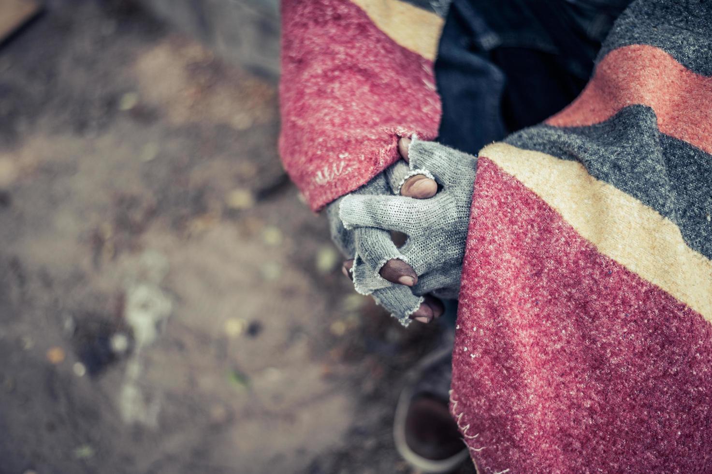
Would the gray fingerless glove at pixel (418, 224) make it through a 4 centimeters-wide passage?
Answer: no
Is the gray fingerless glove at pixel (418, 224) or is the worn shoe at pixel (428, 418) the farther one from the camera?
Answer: The worn shoe lies farther out.
